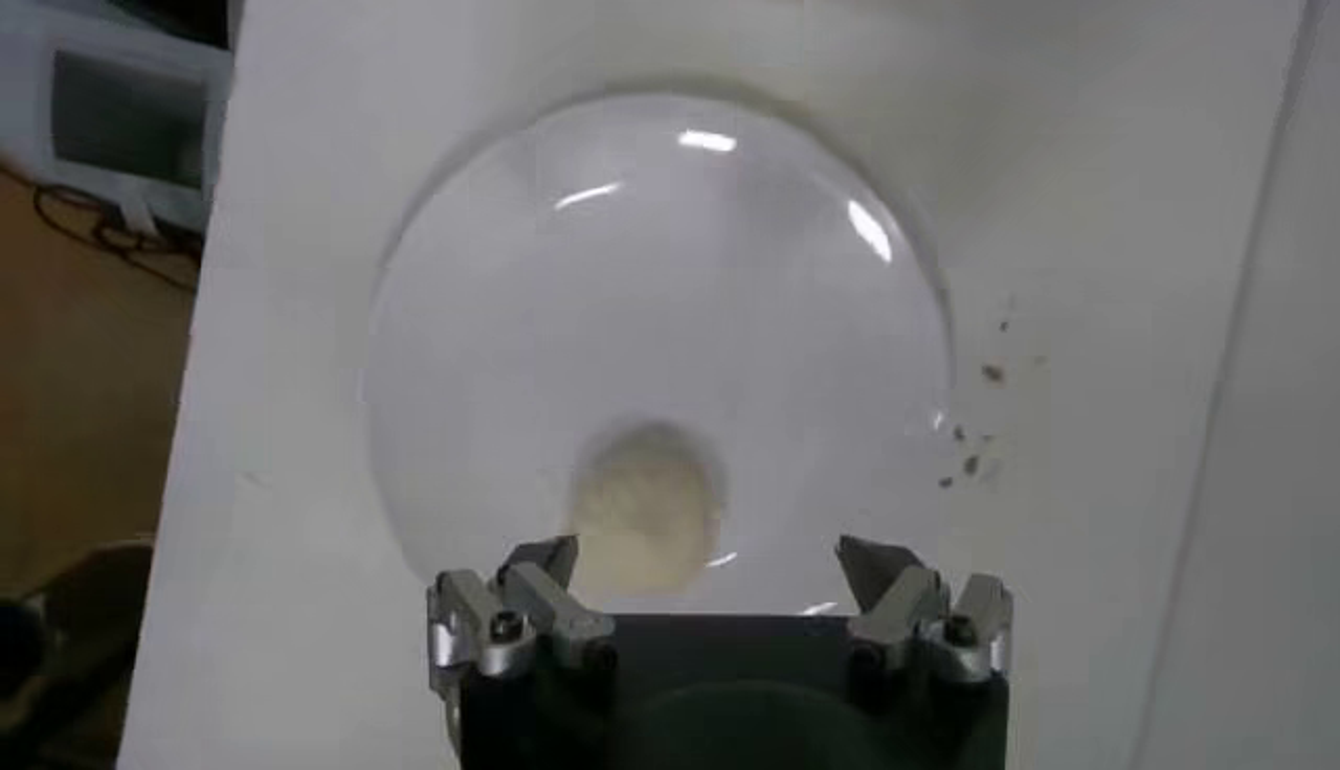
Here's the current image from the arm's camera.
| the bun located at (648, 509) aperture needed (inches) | 3.4 |
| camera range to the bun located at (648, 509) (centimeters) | 38.7 |
